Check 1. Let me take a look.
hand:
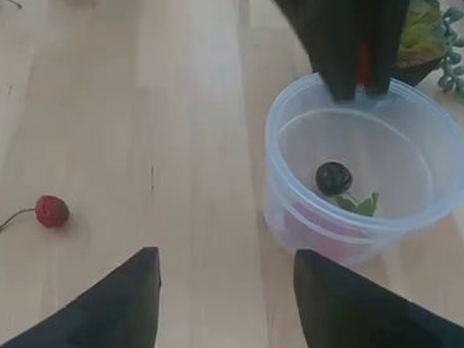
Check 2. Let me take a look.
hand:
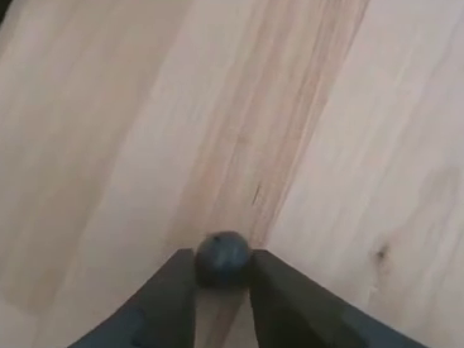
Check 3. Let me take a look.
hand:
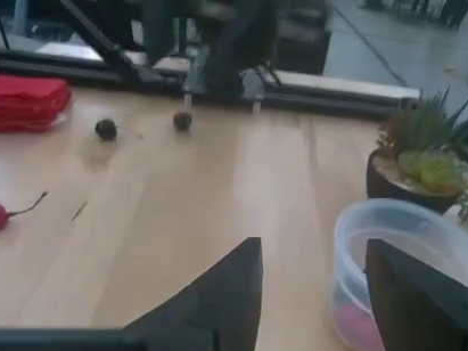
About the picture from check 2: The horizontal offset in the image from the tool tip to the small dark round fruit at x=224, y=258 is 0.001 meters to the left.
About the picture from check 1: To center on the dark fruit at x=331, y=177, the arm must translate right.
